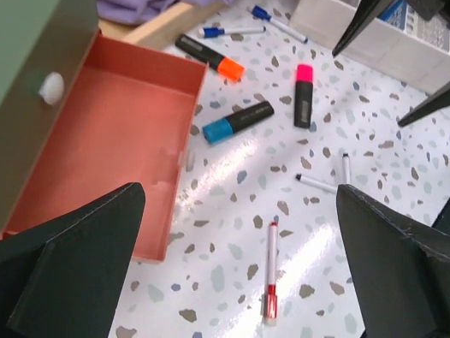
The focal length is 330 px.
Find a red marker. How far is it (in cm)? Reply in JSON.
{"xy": [270, 316], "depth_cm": 35.9}
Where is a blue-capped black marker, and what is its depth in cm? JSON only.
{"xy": [228, 126], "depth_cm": 43.8}
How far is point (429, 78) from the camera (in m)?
0.558
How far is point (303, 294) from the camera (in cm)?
39.0
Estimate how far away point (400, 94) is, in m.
0.568
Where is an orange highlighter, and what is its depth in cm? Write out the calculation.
Location: (222, 64)
Opposite edges: (178, 38), (240, 75)
Size in the image = √((240 - 178)² + (75 - 38)²) = 72 px
Physical size ≈ 10.5 cm
Distance from the camera = focal length × physical size / size in the image = 330 × 10.5 / 72 = 48.1 cm
